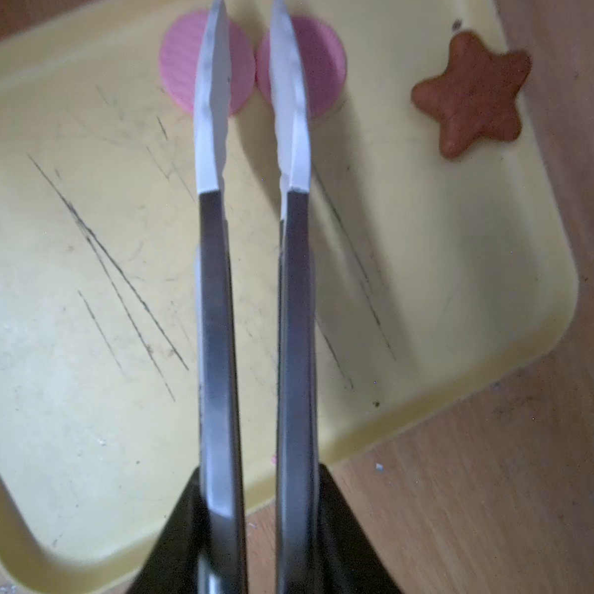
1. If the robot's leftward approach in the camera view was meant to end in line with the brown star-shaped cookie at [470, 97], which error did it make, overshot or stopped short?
overshot
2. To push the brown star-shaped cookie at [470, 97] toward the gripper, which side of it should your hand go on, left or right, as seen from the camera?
right
